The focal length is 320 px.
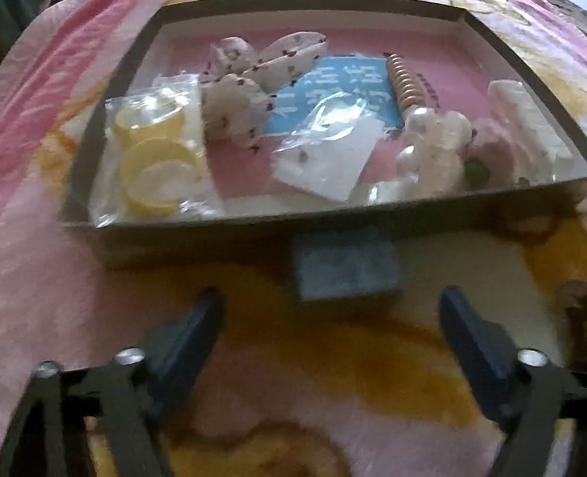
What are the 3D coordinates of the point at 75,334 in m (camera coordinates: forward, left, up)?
(0.124, 0.105, -0.048)

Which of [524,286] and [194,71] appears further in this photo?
[194,71]

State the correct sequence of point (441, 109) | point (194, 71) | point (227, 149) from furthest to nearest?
point (194, 71) → point (441, 109) → point (227, 149)

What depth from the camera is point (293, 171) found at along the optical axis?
144 millimetres

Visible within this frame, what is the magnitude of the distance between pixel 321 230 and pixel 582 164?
0.619ft

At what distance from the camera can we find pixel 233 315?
0.132 m

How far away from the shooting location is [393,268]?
4.69 inches

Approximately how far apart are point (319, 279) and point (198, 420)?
0.245ft

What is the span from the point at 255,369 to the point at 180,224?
0.062m

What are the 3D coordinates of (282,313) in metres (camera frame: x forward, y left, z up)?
(0.132, 0.005, -0.031)

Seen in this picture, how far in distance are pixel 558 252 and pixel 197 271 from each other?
20.0 cm

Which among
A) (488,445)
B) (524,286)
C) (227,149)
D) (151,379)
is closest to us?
(151,379)

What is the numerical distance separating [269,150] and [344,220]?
75mm

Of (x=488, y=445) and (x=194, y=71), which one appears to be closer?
(x=488, y=445)

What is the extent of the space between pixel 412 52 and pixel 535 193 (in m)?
0.179

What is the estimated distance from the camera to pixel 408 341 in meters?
0.125

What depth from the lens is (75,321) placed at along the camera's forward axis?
127 millimetres

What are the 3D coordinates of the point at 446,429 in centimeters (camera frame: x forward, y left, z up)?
(10.3, -5.8, -7.9)

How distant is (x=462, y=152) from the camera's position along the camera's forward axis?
14.3cm

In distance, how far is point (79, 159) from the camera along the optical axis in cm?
12.9

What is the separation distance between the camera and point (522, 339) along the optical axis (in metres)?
0.122

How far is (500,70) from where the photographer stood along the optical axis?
0.699 feet

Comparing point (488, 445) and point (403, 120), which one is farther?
point (403, 120)
